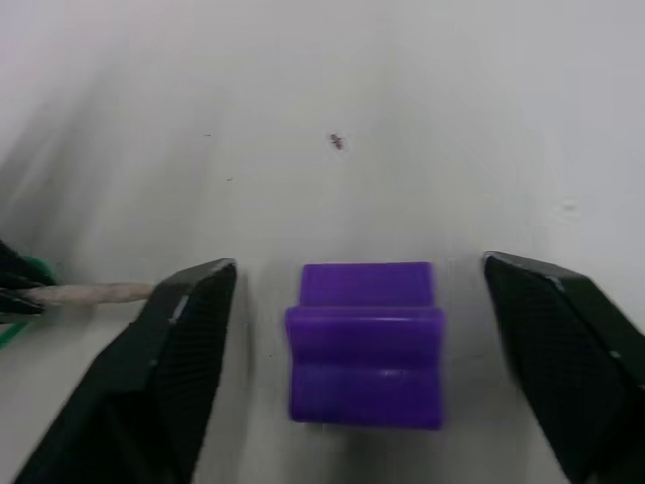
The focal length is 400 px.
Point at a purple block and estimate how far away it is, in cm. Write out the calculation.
Pixel: (366, 340)
Edges: (365, 264), (365, 425)
Apparent size = 425 − 264 = 161 px
True size ≈ 3.4 cm
Depth = focal length × true size / apparent size = 400 × 3.4 / 161 = 8.4 cm
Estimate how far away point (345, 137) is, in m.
0.129
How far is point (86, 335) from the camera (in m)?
0.113
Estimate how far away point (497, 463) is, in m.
0.079
